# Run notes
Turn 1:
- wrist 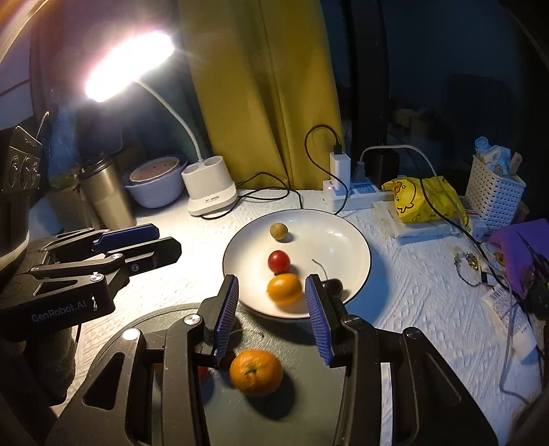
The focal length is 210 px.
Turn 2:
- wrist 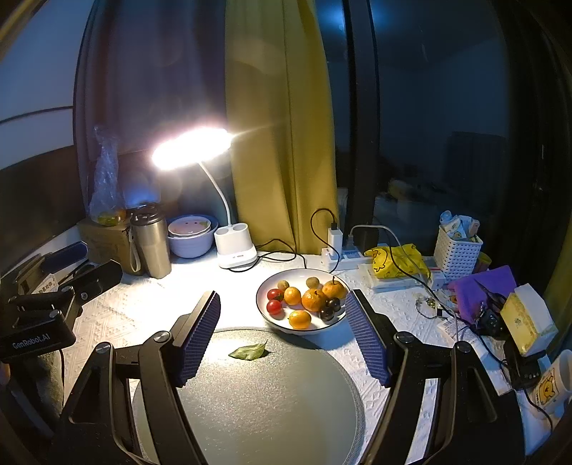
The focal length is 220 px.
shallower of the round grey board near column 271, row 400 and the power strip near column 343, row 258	The round grey board
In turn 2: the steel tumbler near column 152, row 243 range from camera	42.8 cm
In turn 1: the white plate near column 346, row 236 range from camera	26.8 cm
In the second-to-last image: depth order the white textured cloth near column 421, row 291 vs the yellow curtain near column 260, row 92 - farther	The yellow curtain
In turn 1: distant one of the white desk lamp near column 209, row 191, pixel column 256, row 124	The white desk lamp near column 209, row 191
